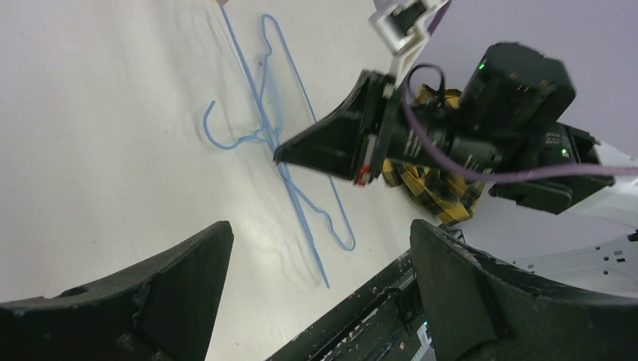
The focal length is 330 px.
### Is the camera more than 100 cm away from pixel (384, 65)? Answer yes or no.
no

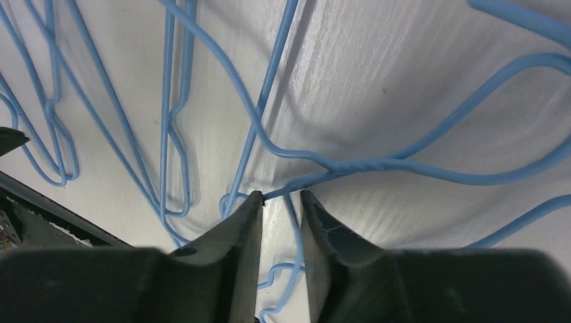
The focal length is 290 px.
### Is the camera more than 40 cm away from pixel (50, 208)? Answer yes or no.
no

